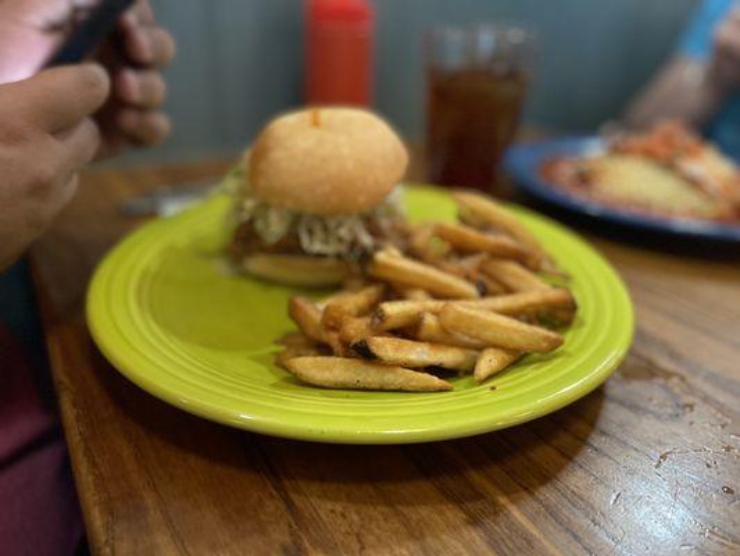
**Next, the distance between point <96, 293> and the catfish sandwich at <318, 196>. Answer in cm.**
Around 13.8 cm

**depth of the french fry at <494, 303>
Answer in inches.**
Around 19.7 in

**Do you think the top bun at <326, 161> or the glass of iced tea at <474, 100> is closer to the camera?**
The top bun

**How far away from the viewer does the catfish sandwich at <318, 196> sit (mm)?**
Around 579 mm

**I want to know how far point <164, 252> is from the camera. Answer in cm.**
Around 60.0 cm

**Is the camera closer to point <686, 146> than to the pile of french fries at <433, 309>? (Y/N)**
N

